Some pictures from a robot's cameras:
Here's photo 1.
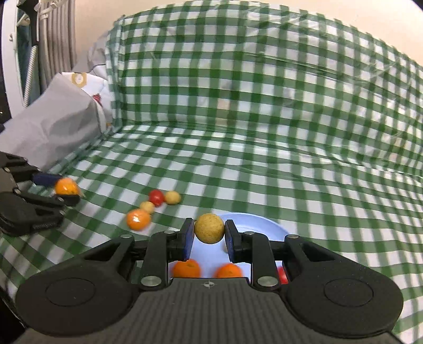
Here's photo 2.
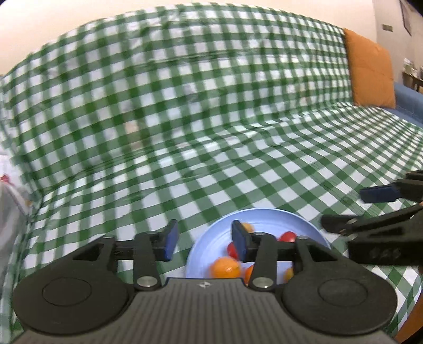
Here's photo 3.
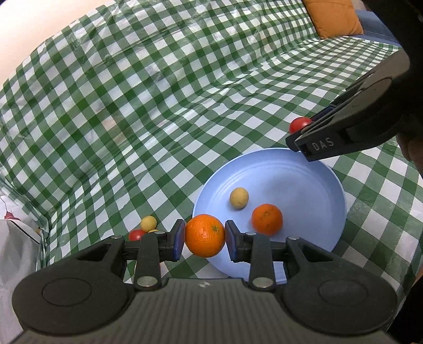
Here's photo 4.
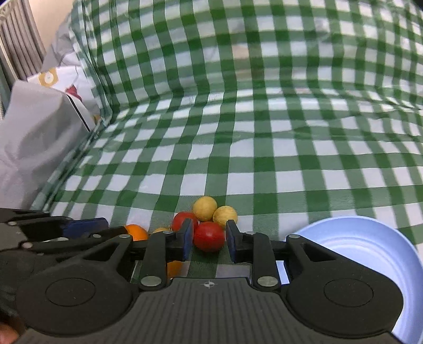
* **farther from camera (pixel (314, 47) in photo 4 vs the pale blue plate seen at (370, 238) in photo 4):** pixel (314, 47) in photo 4
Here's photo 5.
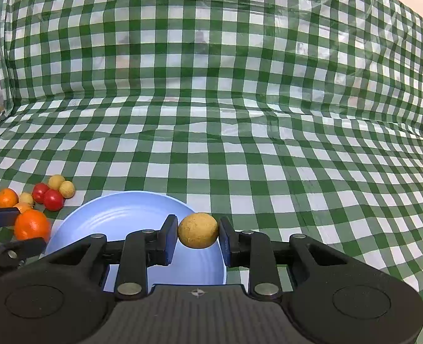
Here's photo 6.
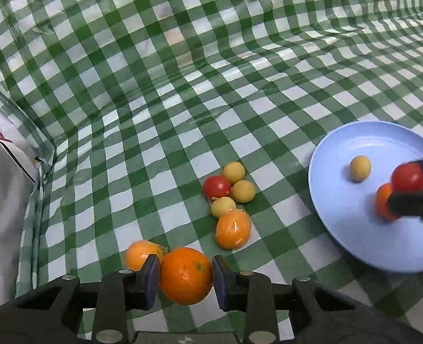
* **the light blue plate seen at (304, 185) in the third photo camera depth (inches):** 10
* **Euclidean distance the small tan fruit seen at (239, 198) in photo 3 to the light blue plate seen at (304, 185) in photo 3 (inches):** 4
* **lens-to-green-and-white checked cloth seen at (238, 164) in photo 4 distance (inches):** 11
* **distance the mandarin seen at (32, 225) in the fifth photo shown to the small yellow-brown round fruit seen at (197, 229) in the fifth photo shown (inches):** 6
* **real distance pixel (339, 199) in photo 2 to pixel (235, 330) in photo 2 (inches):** 15
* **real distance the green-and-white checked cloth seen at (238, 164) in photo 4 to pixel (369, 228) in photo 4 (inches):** 7
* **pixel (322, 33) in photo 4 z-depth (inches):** 11
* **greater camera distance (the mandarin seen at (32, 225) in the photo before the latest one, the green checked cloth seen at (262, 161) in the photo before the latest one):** green checked cloth
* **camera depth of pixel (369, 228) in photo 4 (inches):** 6
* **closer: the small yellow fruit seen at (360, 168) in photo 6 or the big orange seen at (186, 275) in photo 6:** big orange
